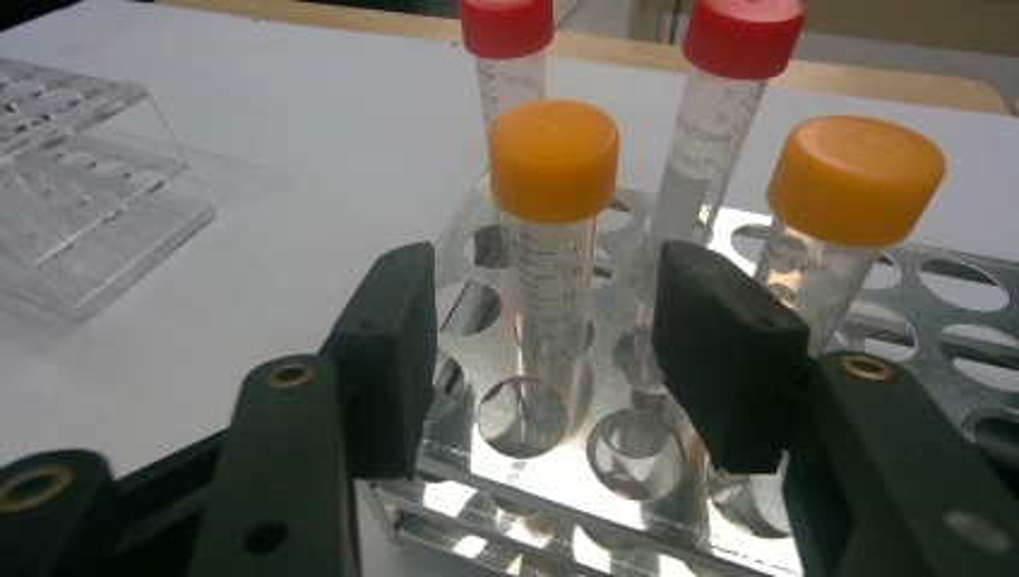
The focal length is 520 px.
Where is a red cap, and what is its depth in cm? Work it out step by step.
Location: (741, 30)
Edge pixels: (686, 39), (796, 39)
Span in pixels = 796 - 686 = 110 px
True span: about 2.0 cm
Distance from the camera = focal length * true span / span in pixels = 520 * 2.0 / 110 = 9.5 cm
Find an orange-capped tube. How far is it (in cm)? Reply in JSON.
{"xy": [553, 143], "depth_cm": 7.5}
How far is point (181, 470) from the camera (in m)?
0.064
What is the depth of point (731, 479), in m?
0.096
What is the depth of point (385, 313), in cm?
7.7
